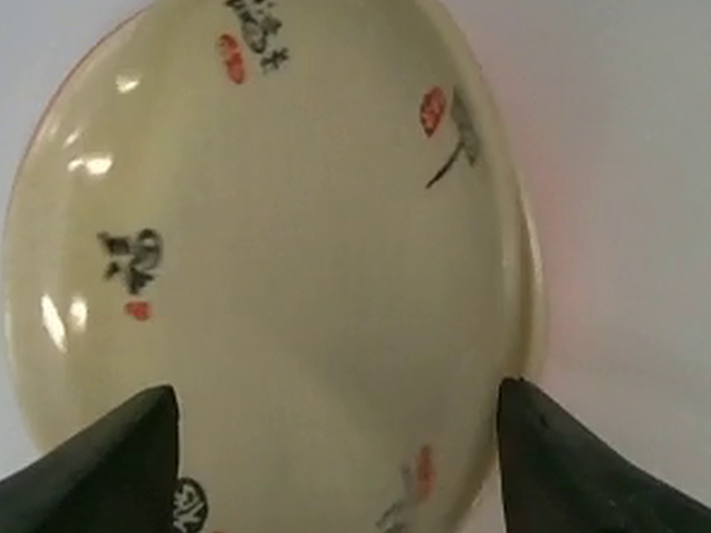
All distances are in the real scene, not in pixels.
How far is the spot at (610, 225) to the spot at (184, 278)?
9.8 centimeters
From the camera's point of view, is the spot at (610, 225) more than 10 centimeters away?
yes
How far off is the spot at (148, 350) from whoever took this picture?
22.5 centimeters
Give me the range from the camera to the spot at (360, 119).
20.4 centimeters
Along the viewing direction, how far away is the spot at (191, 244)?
22.3 centimeters
